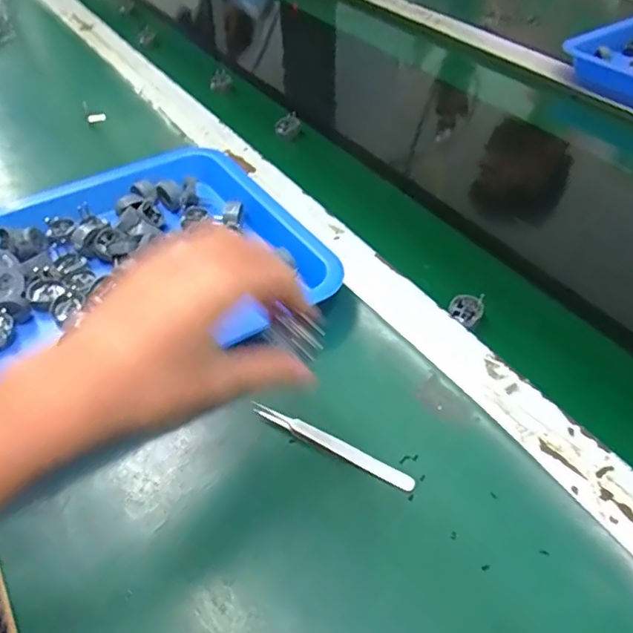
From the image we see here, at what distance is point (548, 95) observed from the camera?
124.1cm

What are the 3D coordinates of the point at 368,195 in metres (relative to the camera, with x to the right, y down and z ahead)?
(0.064, -0.149, 0.706)

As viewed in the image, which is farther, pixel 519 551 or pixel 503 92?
pixel 503 92

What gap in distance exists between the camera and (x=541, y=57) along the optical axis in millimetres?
822

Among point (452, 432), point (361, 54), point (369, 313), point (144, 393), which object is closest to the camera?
point (144, 393)

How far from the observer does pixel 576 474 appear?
35.3cm

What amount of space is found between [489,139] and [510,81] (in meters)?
0.141

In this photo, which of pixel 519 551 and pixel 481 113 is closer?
pixel 519 551

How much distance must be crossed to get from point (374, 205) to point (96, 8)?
6.850 feet

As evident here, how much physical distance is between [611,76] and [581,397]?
1.549 ft

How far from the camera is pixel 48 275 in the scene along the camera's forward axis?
46.8 centimetres

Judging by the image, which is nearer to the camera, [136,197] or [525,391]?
[525,391]

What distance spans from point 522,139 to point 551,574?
1.205 meters

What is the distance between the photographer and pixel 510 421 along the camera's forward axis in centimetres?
38.1

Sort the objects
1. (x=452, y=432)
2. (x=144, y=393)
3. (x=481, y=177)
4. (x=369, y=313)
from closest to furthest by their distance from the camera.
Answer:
(x=144, y=393) < (x=452, y=432) < (x=369, y=313) < (x=481, y=177)

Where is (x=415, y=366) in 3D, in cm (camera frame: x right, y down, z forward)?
(7.0, 3.5, 40.8)

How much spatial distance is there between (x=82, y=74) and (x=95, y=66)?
0.090 feet

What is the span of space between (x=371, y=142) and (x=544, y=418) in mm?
1171

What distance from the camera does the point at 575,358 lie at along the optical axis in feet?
1.707

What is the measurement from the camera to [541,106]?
127.1 centimetres

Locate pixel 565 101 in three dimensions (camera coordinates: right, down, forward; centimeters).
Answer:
(52.6, -45.5, 121.2)

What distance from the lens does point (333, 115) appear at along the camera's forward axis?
1.316m

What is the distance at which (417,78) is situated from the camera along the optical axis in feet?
4.541
